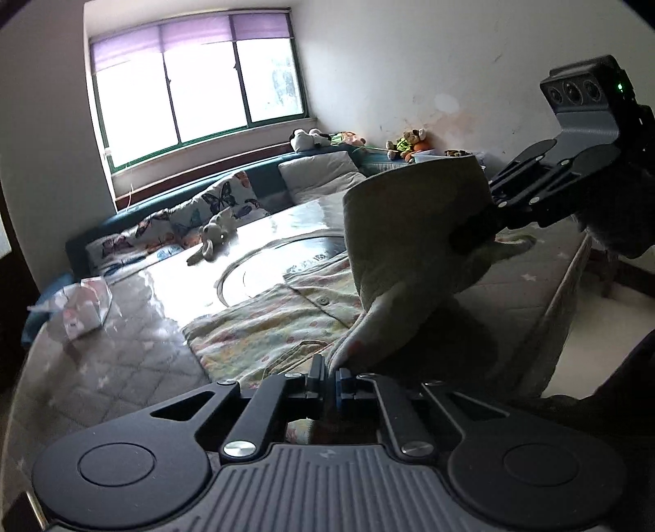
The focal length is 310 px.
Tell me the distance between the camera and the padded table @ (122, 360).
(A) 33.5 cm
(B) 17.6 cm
(A) 33.5 cm

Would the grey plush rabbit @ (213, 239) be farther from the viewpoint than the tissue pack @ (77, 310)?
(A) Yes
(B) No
(A) Yes

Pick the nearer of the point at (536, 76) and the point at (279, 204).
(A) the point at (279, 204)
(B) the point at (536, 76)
(B) the point at (536, 76)

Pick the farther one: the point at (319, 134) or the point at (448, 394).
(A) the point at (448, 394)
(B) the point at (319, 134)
(B) the point at (319, 134)

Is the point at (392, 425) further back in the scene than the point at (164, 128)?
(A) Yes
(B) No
(B) No

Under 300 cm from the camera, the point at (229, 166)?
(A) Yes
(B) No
(A) Yes

